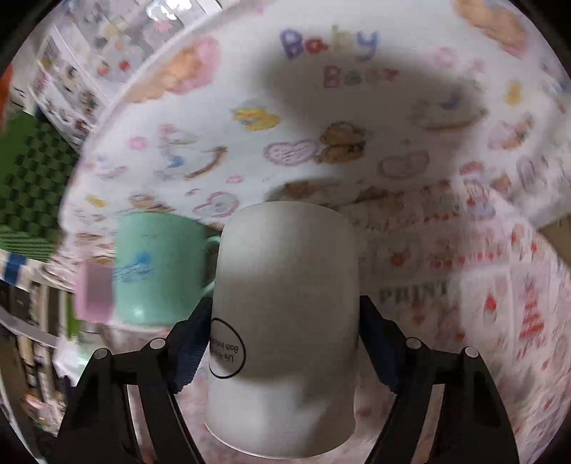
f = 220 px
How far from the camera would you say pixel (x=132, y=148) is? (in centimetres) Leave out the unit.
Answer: 7.6
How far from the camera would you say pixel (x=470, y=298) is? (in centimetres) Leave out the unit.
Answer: 10.5
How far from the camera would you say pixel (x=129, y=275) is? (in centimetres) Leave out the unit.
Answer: 13.4
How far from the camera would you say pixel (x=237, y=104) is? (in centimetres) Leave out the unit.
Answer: 6.6
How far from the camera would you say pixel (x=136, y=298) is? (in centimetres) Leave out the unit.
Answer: 13.1
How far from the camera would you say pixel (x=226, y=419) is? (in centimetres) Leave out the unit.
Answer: 6.6
